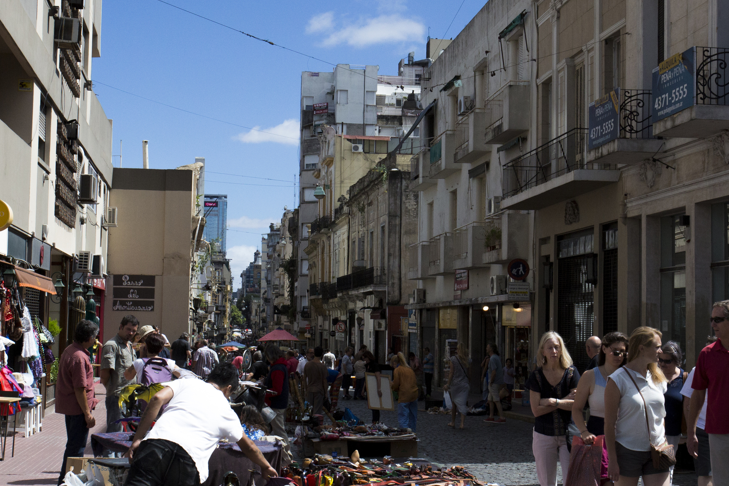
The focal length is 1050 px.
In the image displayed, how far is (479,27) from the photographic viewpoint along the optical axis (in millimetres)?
32296

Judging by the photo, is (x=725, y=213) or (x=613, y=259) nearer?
(x=725, y=213)

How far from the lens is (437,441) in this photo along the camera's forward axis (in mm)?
17818

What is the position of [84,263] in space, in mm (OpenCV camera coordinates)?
(-7143, 515, 27496)

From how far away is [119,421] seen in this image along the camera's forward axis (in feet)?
37.1

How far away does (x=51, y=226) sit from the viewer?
20.9 meters

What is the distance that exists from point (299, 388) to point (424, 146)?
64.9 feet

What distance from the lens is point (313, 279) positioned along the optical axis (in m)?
69.1

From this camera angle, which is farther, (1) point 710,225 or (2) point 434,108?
(2) point 434,108

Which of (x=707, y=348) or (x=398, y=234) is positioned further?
(x=398, y=234)

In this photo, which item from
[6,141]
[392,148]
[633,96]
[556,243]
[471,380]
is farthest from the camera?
[392,148]

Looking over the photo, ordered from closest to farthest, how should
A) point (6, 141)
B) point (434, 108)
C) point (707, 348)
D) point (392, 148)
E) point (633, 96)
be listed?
1. point (707, 348)
2. point (6, 141)
3. point (633, 96)
4. point (434, 108)
5. point (392, 148)

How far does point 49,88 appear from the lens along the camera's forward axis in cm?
1918

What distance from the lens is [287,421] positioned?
67.4ft

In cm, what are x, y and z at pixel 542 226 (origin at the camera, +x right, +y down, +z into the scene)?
(443, -42, 2602)

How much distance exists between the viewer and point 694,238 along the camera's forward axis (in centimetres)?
1755

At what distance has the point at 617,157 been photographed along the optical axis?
19.7 meters

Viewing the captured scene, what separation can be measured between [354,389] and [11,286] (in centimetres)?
1856

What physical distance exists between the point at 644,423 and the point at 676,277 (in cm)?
1287

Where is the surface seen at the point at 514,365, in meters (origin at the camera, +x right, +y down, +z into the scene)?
(4.00, 3.26, 27.97)

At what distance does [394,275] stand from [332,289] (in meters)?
14.0

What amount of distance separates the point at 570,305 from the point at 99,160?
13.9 m

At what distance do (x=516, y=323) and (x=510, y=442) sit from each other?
36.3 feet
